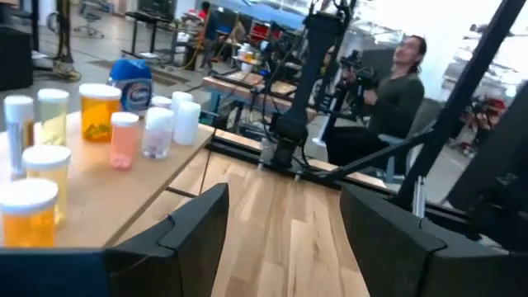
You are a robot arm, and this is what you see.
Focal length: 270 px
The arm's lateral step to align the jaws with the white cap at (28, 197) is 14 cm to the left.
From the hand's current position, the pale yellow bottle at (46, 157) is to the left.
Measured from the camera, the white cap at (28, 197) is 15 cm away.
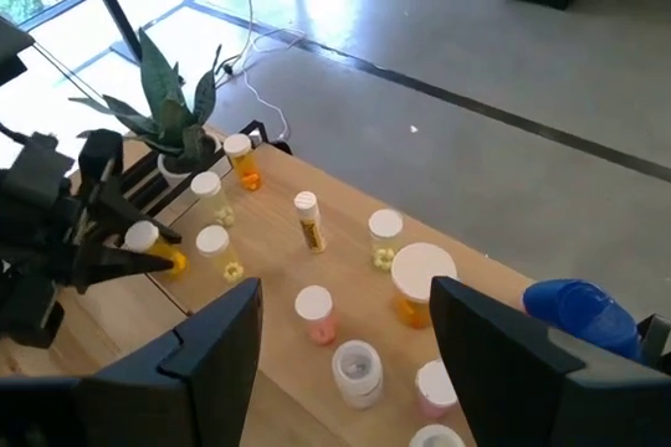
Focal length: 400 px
The arm's lateral step to align the jaws with the round white cap at (313, 298) is 1 cm to the left.
From the hand's current position, the yellow bottle at (146, 241) is to the left.
Measured from the camera, the round white cap at (313, 298) is 29 cm away.
